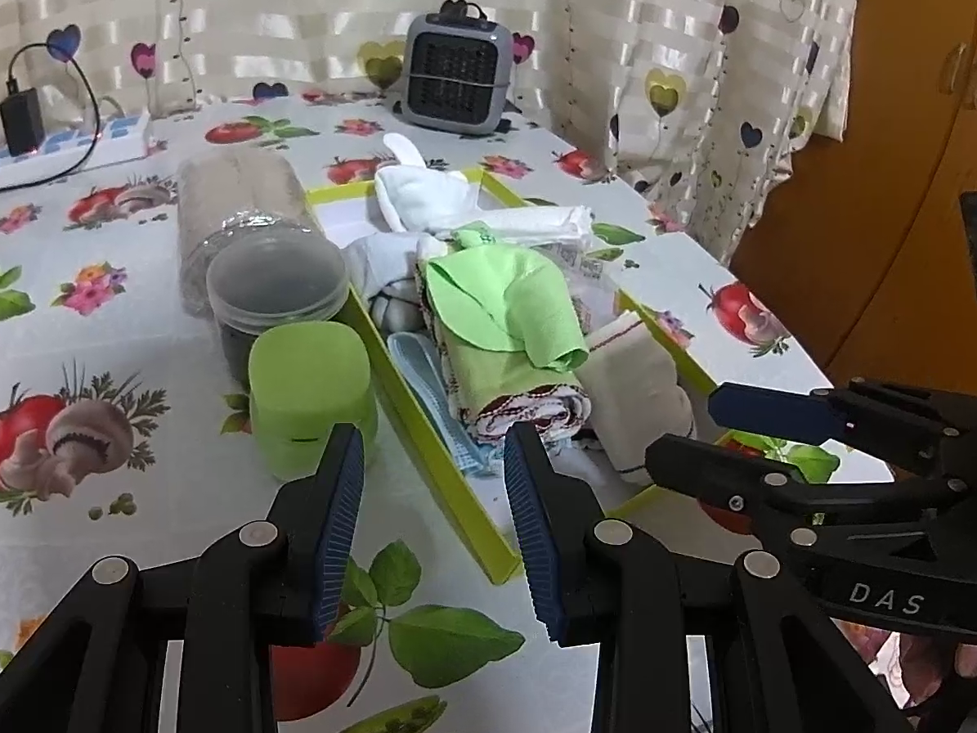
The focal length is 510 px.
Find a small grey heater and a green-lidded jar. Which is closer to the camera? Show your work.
Small grey heater: pixel (455, 78), depth: about 50.9 cm
Green-lidded jar: pixel (310, 373), depth: about 18.7 cm
Compare the depths: 18.7 < 50.9
Closer: green-lidded jar
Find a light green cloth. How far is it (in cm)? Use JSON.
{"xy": [501, 295], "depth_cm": 21.9}
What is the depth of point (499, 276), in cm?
22.5
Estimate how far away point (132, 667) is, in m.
0.049
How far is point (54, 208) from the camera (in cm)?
36.4
